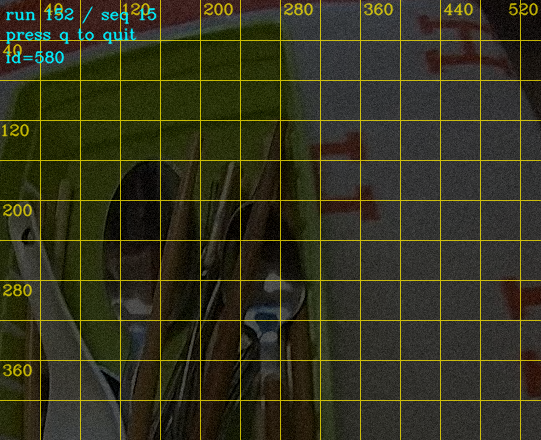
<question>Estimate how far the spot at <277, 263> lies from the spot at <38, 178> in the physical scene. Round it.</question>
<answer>Roughly 0.11 meters.</answer>
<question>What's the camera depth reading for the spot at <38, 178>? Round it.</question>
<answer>Maybe 0.20 meters.</answer>
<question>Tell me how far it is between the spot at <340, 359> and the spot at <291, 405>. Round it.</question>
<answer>~0.03 meters</answer>
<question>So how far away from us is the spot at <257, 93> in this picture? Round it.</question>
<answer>Around 0.22 meters.</answer>
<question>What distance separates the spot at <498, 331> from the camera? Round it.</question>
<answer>The camera is 0.16 meters from the spot at <498, 331>.</answer>
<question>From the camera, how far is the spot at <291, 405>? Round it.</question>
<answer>About 0.15 meters.</answer>
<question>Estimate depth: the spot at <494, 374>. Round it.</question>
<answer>The spot at <494, 374> sits about 0.16 meters away.</answer>
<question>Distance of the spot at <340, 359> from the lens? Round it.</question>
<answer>About 0.17 meters from the camera.</answer>
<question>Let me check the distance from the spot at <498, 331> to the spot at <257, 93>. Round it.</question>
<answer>Best guess: 0.13 meters.</answer>
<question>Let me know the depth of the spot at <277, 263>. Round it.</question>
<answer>It's 0.17 meters away.</answer>
